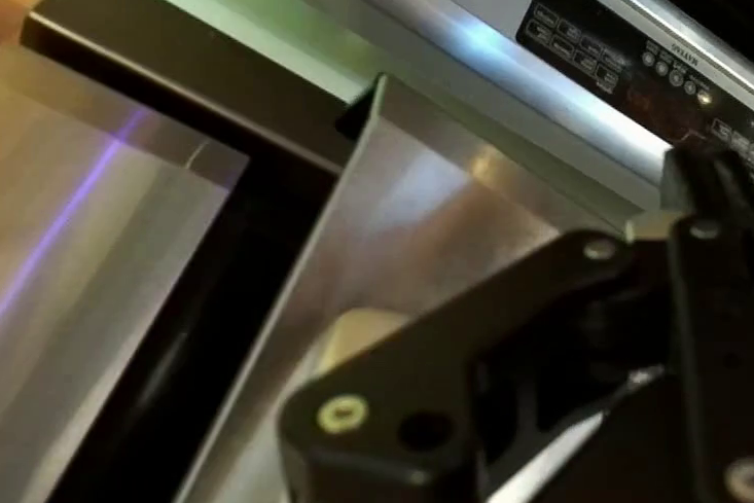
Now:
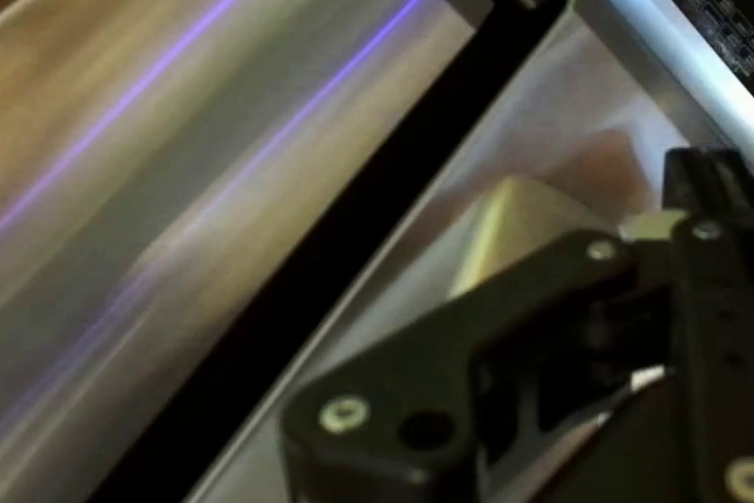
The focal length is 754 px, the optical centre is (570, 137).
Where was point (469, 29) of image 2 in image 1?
[228, 196]
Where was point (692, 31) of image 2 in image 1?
[546, 67]
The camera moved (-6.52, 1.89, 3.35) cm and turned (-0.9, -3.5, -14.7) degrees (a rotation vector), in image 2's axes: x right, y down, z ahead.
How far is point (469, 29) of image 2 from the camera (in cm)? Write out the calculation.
Match in image 1: (228, 196)
Lens distortion: small
With the camera's turn undone = (228, 196) rotated by (0.9, 3.5, 14.7) degrees = (280, 102)
Shift in x = 280 - 469 = -189 px
Pixels from centre = 280 - 570 = -290 px
Depth = (focal length × move right - pixels from centre × move ahead) / shift = (754 × (-6.52) - (-290) × 3.35) / (-189) = (-4916.08 - (-971.5)) / (-189) = -3944.58 / (-189) = 20.9 cm
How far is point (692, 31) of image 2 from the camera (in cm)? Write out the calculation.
Match in image 1: (546, 67)
Lens distortion: small
With the camera's turn undone = (546, 67) rotated by (0.9, 3.5, 14.7) degrees = (612, 57)
Shift in x = 612 - 692 = -80 px
Pixels from centre = 612 - 570 = 42 px
Depth = (focal length × move right - pixels from centre × move ahead) / shift = (754 × (-6.52) - 42 × 3.35) / (-80) = (-4916.08 - 140.7) / (-80) = -5056.78 / (-80) = 63.2 cm
